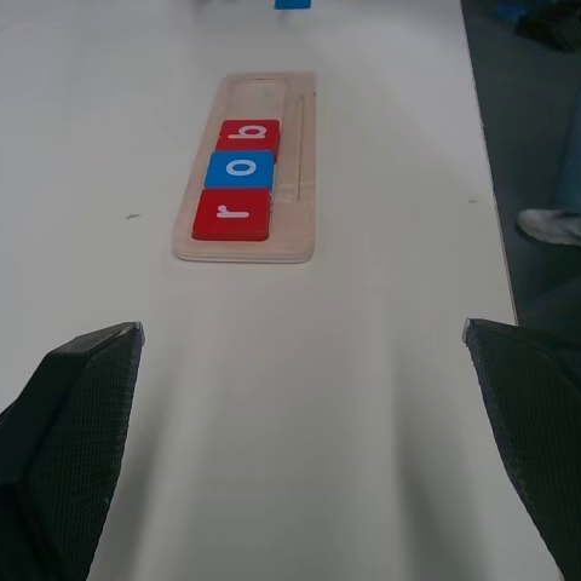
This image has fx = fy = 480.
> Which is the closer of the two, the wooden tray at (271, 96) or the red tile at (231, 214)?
the red tile
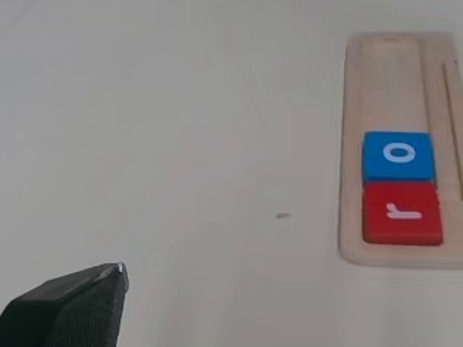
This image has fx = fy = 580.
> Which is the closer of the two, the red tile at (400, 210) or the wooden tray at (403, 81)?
the red tile
